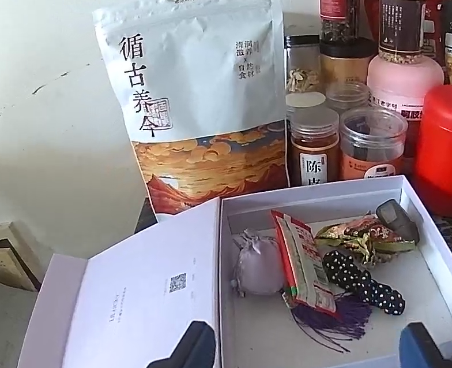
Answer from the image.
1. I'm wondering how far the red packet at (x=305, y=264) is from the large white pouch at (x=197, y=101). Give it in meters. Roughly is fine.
0.20 meters
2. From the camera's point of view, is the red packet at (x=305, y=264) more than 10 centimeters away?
Yes
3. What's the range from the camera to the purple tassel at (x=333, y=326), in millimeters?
309 millimeters
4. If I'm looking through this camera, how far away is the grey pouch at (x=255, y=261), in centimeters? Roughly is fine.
34 centimeters
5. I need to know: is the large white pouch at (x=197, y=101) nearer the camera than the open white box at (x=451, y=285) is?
No
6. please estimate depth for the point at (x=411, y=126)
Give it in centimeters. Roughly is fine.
42 centimeters
